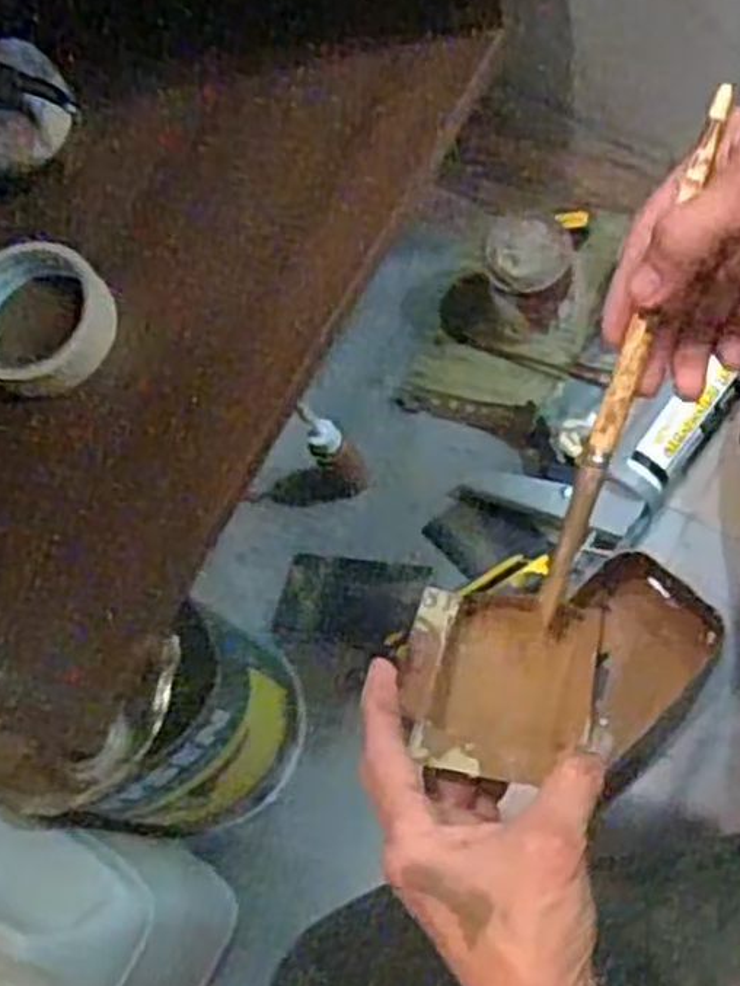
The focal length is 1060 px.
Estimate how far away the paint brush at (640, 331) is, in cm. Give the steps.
Edge pixels: (729, 83), (540, 620)
True size across the line of sight ≈ 22.4 cm
Apparent size = √((729 - 540)² + (620 - 83)²) = 569 px
Depth = focal length · true size / apparent size = 1060 · 22.4 / 569 = 41.7 cm
